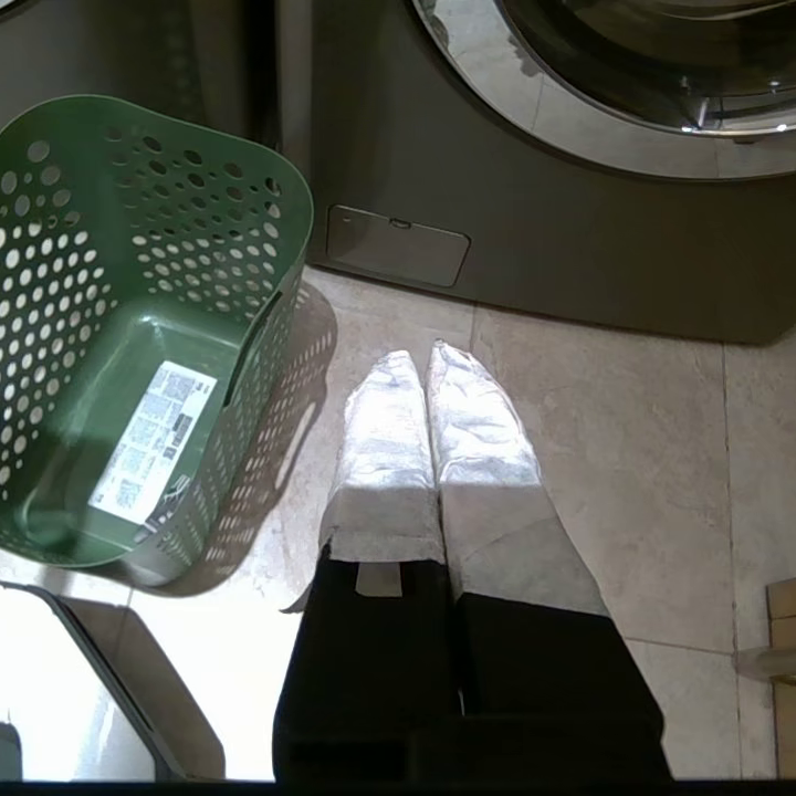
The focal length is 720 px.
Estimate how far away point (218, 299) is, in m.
0.863
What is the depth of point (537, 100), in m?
0.599
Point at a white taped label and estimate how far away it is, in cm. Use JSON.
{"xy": [132, 484], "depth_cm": 81.8}
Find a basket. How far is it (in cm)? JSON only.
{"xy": [38, 399], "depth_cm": 77.9}
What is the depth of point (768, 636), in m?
0.816
